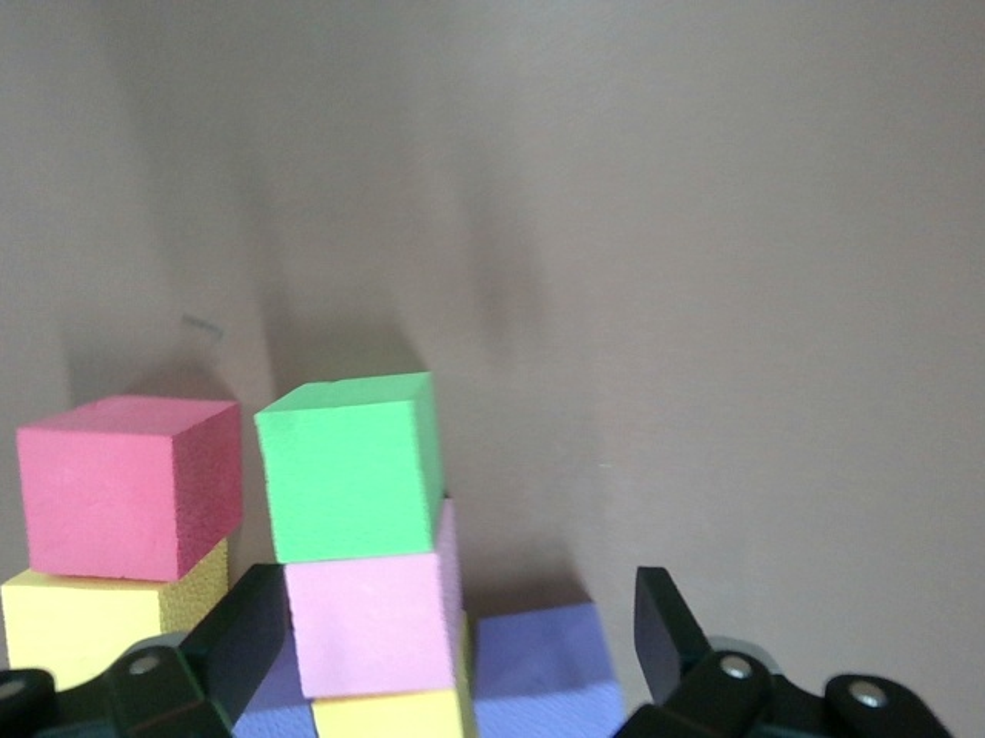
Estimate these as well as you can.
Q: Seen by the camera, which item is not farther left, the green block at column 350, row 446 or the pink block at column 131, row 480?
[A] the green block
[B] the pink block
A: A
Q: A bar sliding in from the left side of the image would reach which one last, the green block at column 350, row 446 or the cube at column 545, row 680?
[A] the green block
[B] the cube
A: B
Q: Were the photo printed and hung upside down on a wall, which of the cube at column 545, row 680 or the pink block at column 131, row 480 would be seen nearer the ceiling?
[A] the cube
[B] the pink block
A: A
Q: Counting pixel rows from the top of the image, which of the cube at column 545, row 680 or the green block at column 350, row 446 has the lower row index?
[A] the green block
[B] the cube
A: A
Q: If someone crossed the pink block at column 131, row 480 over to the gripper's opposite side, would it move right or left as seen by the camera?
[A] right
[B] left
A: A
